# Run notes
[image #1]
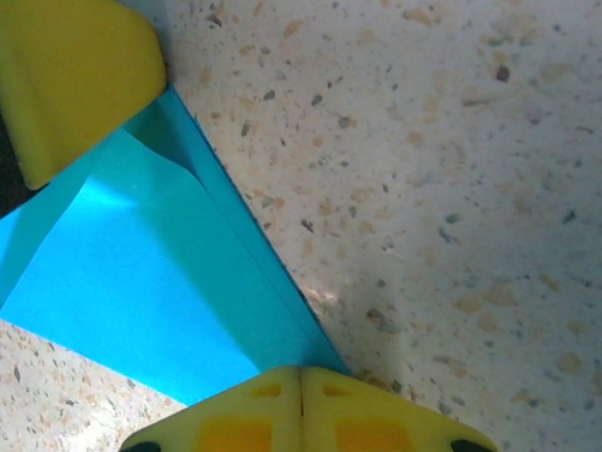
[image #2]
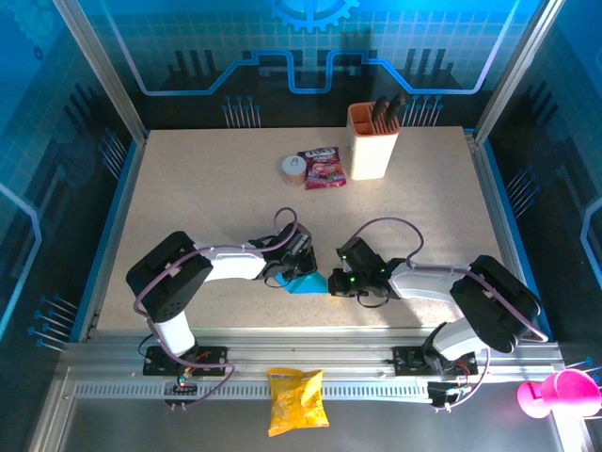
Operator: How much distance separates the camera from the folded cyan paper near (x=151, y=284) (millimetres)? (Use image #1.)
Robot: 111 millimetres
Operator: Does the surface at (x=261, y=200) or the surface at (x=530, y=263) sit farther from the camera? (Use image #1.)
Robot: The surface at (x=261, y=200)
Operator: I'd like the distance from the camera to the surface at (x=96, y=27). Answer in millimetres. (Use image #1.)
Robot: 77 millimetres
